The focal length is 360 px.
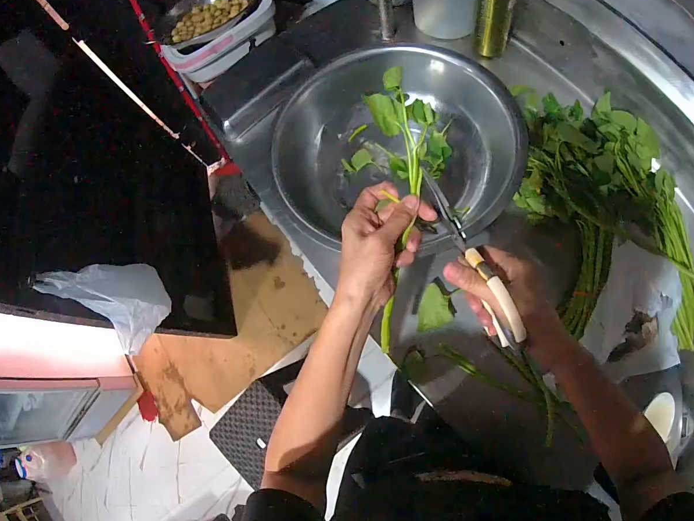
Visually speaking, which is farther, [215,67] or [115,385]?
[115,385]

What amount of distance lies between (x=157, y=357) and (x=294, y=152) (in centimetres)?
128.8

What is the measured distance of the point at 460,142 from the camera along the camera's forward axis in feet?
1.98

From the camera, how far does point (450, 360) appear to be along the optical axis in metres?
0.51

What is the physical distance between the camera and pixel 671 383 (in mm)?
604

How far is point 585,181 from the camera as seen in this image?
0.46 m

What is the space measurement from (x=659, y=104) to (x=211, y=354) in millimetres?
1673

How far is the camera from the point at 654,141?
0.46 metres

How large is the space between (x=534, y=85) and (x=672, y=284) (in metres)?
0.49

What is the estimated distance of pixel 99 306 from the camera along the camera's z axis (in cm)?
67.1

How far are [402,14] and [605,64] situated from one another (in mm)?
460

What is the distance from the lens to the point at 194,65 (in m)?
0.80

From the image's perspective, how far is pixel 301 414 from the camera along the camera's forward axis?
1.092 feet

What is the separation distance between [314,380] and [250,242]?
4.038ft

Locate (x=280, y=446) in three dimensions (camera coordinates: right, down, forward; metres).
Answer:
(-0.077, 0.189, 0.333)

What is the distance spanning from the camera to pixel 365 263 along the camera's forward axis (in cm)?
31.9

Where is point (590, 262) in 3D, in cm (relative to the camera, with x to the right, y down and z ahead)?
(36.5, -0.2, 44.9)

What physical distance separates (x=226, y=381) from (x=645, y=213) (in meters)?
1.50

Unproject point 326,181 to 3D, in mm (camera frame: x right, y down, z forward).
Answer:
(-38, -136, 606)
